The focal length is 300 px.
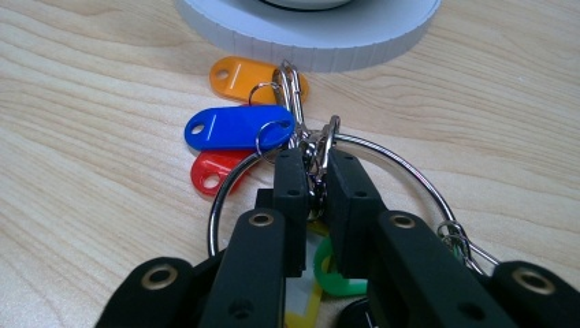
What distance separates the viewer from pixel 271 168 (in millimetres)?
117

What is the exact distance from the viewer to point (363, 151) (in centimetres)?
13.2

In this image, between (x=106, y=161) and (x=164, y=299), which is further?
(x=106, y=161)

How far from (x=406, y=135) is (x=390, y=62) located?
4.8 centimetres

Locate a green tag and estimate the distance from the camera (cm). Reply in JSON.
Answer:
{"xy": [327, 274], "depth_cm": 8.5}

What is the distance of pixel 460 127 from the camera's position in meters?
0.142

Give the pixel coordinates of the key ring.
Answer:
(400, 164)

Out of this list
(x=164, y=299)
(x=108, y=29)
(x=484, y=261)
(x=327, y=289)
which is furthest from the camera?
(x=108, y=29)

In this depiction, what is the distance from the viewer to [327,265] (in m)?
0.085

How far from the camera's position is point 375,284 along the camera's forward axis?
69 millimetres

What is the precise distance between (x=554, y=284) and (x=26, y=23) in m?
0.233

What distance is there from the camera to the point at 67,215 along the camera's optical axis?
10.8 centimetres

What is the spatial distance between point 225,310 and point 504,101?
0.171 meters

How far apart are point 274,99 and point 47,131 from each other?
0.098 meters

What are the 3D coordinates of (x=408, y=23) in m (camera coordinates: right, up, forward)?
(0.062, 0.074, 0.155)

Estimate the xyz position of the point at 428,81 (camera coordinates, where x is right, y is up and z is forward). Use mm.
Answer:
(73, 43, 156)

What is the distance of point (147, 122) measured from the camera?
0.429 ft

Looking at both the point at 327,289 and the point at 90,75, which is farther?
the point at 90,75

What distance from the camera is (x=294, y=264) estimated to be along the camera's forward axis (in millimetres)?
75
